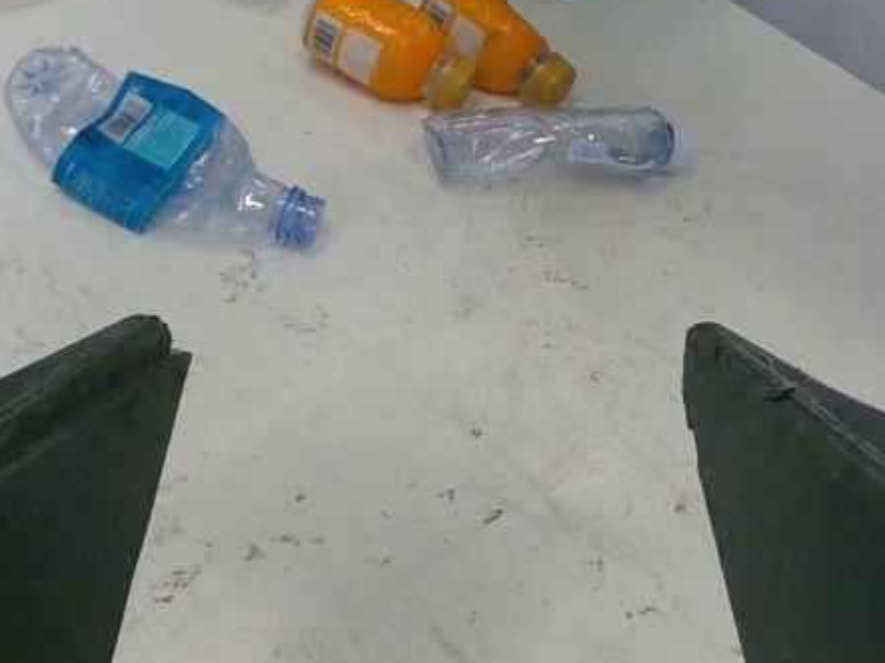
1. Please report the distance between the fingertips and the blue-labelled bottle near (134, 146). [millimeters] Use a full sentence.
The straight-line distance between the gripper tips and the blue-labelled bottle near (134, 146) is 407 mm.
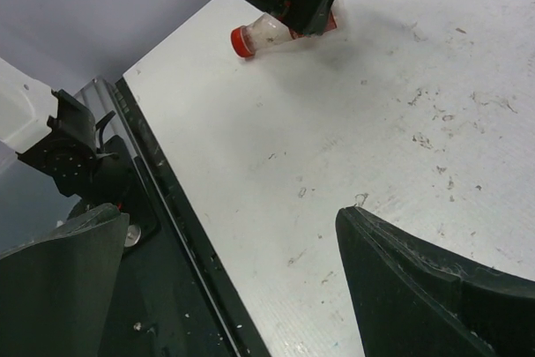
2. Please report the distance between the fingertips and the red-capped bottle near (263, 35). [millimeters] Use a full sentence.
The straight-line distance between the gripper tips and the red-capped bottle near (263, 35) is 393 mm.
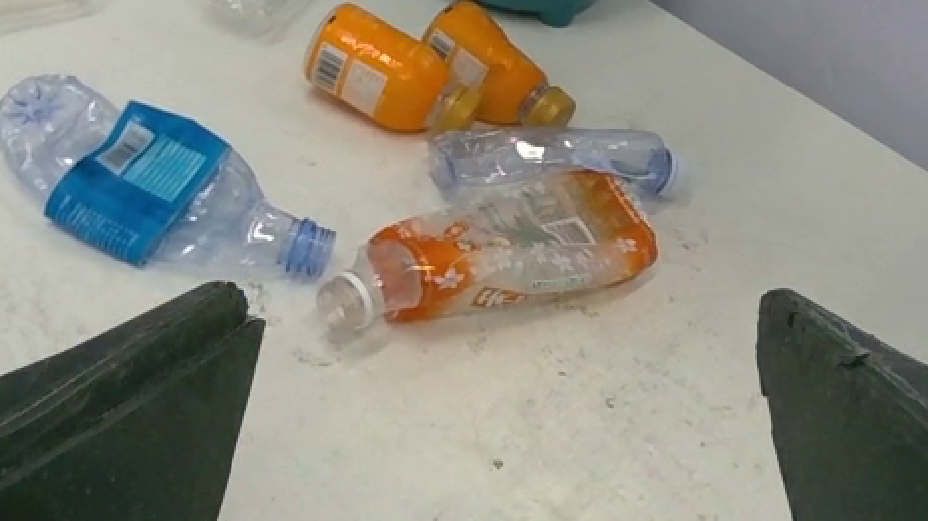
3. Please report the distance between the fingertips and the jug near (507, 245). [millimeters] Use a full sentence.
The straight-line distance between the gripper tips and the jug near (507, 245) is 328 mm.
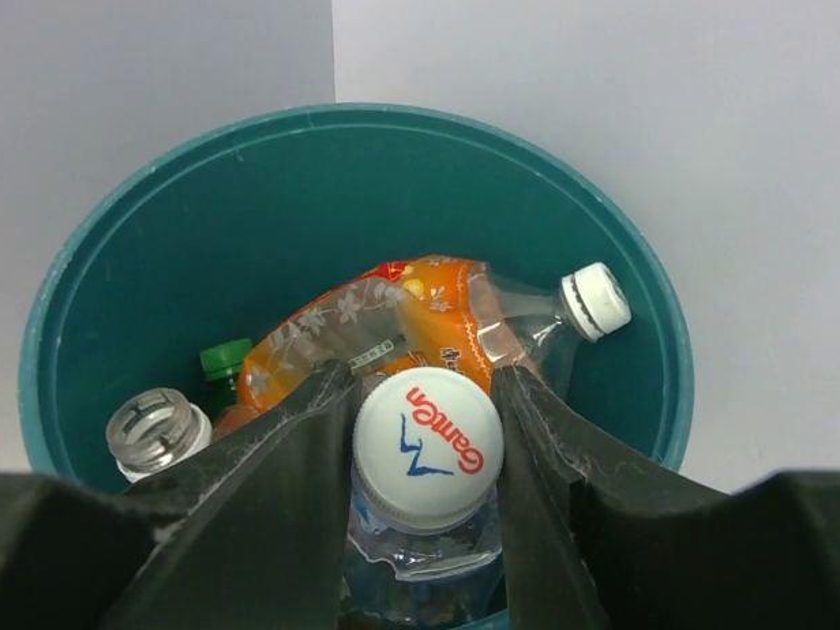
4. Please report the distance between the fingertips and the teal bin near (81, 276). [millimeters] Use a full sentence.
The straight-line distance between the gripper tips and the teal bin near (81, 276) is 152 mm.
